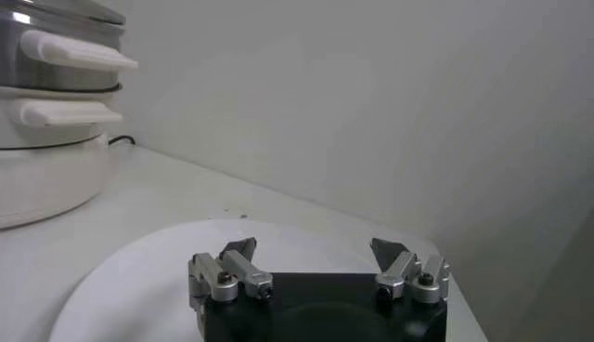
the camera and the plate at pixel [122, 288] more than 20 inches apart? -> nope
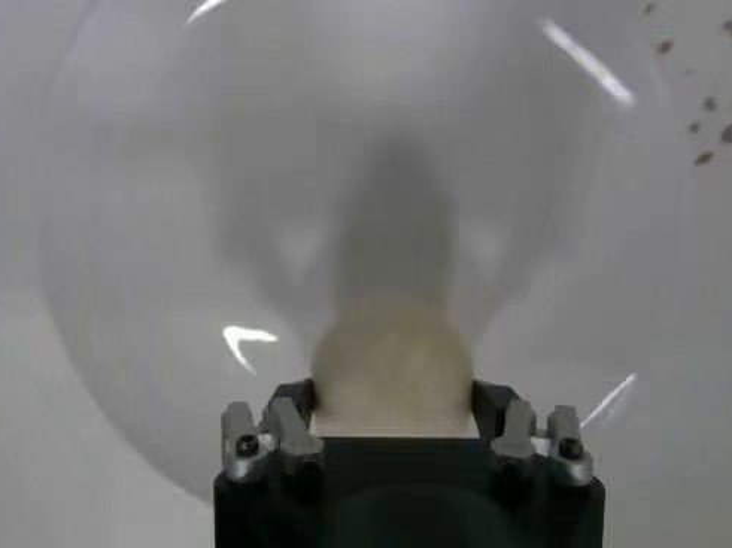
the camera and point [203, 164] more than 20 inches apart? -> nope
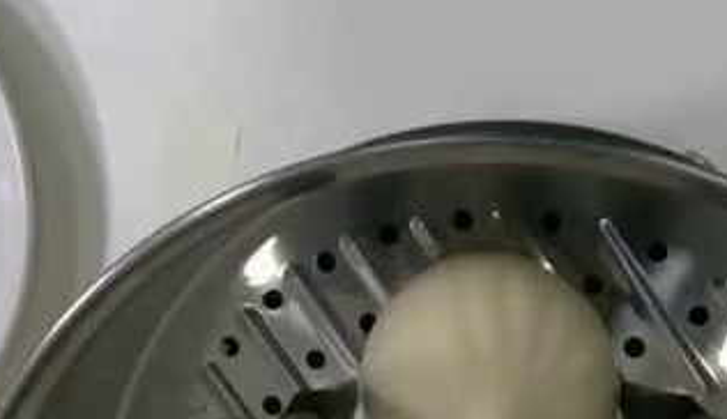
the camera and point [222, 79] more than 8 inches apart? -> yep
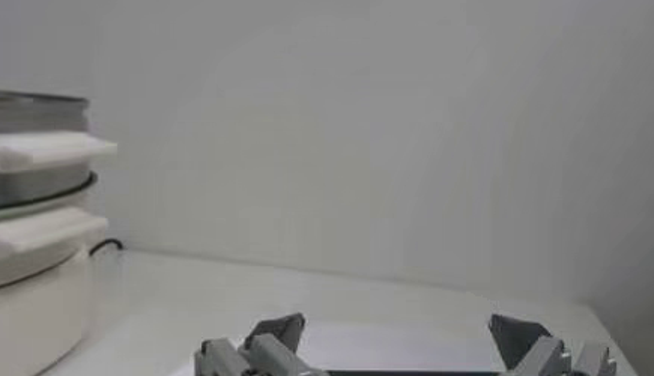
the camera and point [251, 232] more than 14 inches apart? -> yep
